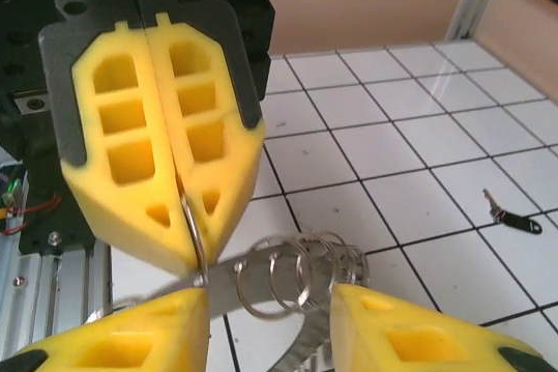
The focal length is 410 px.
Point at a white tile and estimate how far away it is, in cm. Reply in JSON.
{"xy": [471, 287], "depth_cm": 41.1}
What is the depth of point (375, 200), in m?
0.49
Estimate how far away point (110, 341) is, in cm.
7.1
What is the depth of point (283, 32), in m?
0.76
